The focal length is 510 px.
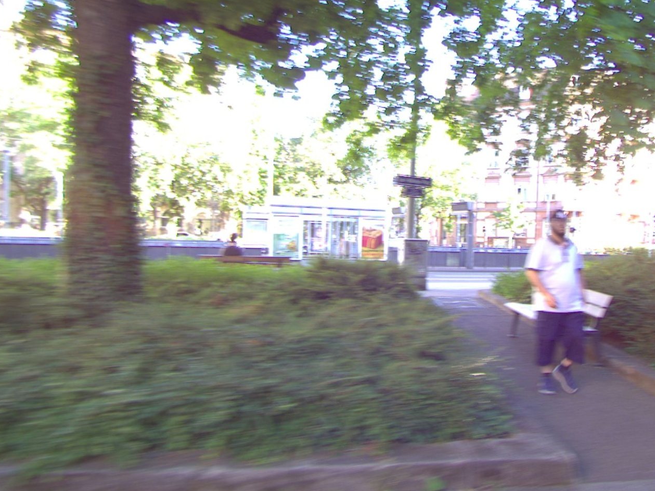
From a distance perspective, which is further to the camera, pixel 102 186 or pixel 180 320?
pixel 102 186

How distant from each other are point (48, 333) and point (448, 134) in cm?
723

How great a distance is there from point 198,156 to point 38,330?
115 ft

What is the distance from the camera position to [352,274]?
6847 millimetres

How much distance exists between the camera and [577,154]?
12.4 metres

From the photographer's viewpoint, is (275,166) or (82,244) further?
(275,166)

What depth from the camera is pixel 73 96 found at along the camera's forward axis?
221 inches

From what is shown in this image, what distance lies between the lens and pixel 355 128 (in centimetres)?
963

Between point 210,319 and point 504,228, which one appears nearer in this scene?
point 210,319

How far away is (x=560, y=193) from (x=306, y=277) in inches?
1930

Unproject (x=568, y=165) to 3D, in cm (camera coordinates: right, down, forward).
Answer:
(701, -225, 1414)

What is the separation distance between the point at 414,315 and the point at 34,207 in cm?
5001

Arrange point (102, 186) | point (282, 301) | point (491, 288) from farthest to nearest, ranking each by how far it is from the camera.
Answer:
point (491, 288), point (282, 301), point (102, 186)

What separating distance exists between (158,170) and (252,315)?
34.2 meters

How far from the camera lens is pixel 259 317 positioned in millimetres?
5395

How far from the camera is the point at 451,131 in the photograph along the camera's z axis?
9446 mm

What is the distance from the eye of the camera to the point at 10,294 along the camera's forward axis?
17.9 feet

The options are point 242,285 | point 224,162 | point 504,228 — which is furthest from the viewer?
point 504,228

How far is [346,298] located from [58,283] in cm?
308

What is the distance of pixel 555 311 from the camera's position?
4599mm

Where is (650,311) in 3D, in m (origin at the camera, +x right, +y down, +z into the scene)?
(3.65, 0.72, 5.40)

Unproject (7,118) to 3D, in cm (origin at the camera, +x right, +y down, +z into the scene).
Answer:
(-2475, -955, 4350)

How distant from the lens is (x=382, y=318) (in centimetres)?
455
